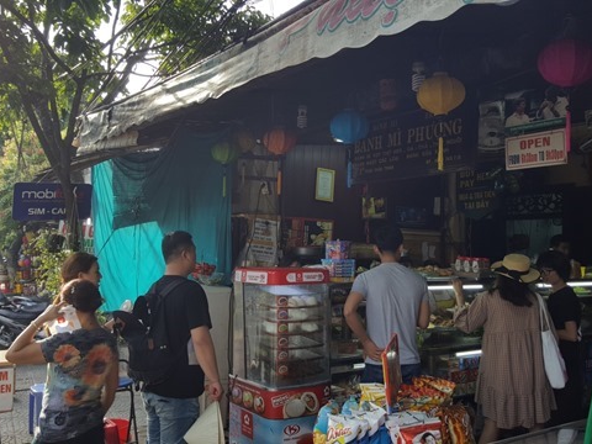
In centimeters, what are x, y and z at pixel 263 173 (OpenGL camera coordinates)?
(-44, 66, -741)

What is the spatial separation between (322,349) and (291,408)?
56 cm

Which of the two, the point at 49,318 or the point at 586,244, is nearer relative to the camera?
the point at 49,318

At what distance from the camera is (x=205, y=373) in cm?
358

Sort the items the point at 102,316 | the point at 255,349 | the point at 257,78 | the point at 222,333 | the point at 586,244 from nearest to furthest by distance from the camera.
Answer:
1. the point at 257,78
2. the point at 255,349
3. the point at 222,333
4. the point at 586,244
5. the point at 102,316

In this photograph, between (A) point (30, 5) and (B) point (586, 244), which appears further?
(B) point (586, 244)

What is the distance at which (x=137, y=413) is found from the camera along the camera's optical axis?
668cm

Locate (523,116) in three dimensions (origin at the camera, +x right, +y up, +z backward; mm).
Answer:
(1913, 887, -4633)

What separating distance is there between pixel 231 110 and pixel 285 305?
318cm

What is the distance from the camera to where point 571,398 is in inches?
191

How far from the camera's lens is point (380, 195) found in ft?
27.4

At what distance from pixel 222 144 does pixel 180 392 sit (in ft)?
12.1

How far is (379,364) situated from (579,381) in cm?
208

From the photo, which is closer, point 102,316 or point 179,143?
point 179,143

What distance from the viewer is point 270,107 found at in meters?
6.22

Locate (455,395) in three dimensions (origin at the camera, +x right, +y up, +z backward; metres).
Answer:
(1.53, -1.66, -5.28)

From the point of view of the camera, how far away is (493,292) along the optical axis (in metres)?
4.48

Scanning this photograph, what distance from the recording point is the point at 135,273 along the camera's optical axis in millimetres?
9348

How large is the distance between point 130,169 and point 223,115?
2439mm

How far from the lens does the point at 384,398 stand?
10.8ft

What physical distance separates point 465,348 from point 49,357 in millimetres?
3904

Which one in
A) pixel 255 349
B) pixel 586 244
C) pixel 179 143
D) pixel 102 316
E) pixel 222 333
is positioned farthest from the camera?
pixel 102 316

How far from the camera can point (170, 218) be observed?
7.83 m
